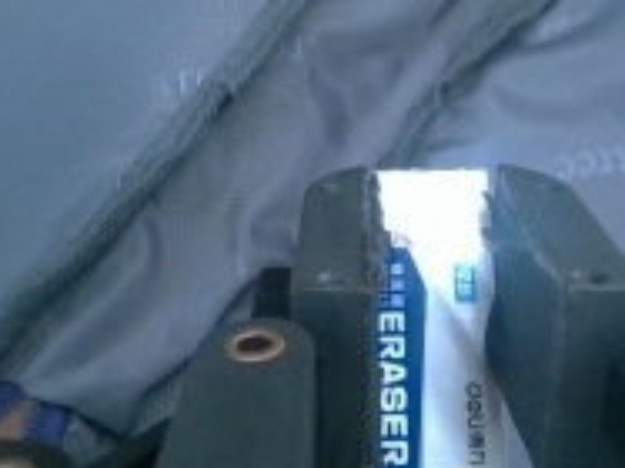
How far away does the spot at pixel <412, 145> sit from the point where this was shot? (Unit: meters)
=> Roughly 0.161 meters from the viewpoint.
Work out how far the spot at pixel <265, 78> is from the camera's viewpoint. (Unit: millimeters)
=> 149 millimeters or so.
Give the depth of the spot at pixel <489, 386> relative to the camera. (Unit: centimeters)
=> I'd estimate 9.0 centimeters.
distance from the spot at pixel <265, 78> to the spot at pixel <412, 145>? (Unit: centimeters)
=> That's roughly 3.6 centimeters.
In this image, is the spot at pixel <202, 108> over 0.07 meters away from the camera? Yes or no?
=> Yes.
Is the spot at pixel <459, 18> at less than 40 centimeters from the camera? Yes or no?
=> Yes.
